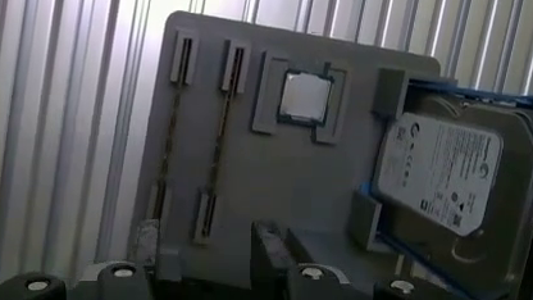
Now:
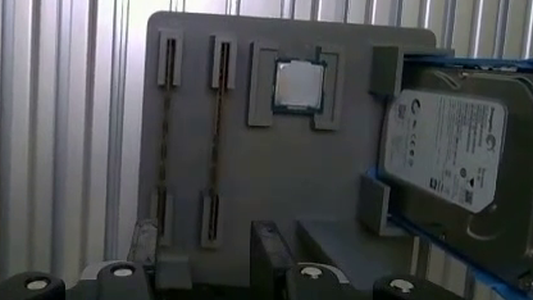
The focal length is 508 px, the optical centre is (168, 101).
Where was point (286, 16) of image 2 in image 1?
[300, 28]
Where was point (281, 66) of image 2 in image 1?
[290, 76]
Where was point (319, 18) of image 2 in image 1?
[331, 34]
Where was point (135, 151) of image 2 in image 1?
[139, 143]
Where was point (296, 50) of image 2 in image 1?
[306, 63]
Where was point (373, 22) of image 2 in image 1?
[383, 43]
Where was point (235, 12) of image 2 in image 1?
[251, 19]
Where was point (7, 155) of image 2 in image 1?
[15, 133]
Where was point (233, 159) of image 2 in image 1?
[234, 161]
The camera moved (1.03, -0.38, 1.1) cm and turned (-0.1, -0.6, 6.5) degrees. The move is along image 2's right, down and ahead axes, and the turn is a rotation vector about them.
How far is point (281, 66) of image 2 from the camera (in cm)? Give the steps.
In image 1: (290, 76)
Lens distortion: small
With the camera's turn undone = (290, 76) rotated by (0.1, 0.6, -6.5) degrees = (292, 61)
Shift in x = 292 - 281 = 11 px
Pixels from centre = 292 - 168 = 124 px
Depth = (focal length × move right - pixels from centre × move ahead) / shift = (508 × 1.03 - 124 × 1.1) / 11 = (523.24 - 136.4) / 11 = 386.84 / 11 = 35.2 cm
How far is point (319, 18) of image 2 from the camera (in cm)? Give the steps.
In image 1: (331, 34)
Lens distortion: small
With the camera's turn undone = (331, 34) rotated by (0.1, 0.6, -6.5) degrees = (328, 14)
Shift in x = 328 - 319 = 9 px, too small to triangulate
Depth by eye ≈ 35.9 cm
